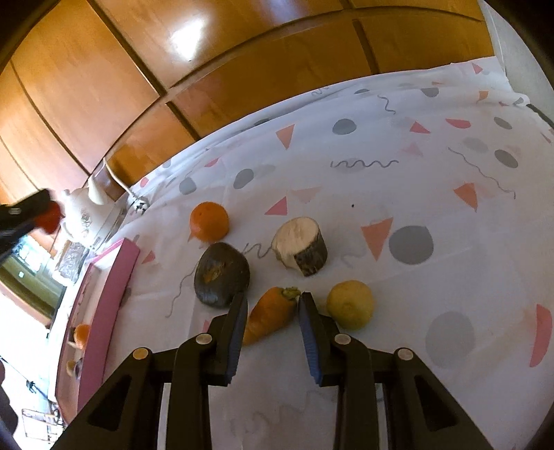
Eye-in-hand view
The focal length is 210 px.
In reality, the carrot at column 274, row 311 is 0.021 metres wide.
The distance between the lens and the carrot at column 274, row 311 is 0.114 metres.
